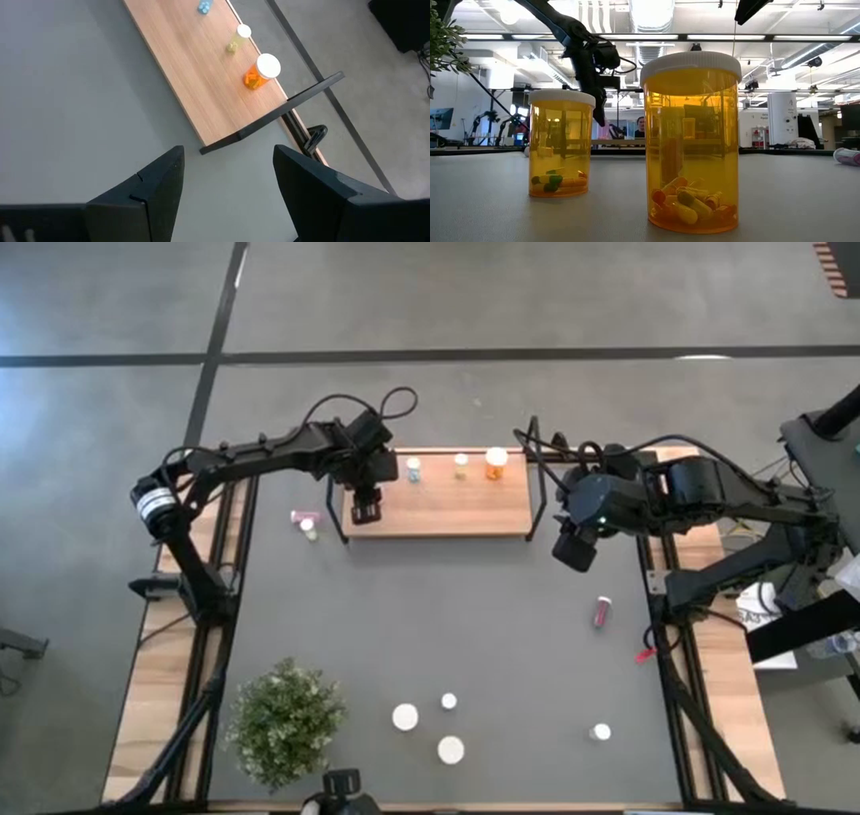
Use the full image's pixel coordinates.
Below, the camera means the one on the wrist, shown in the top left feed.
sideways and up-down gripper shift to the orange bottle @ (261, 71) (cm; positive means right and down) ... (+6.9, -0.5)
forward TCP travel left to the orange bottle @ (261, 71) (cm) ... 27.0
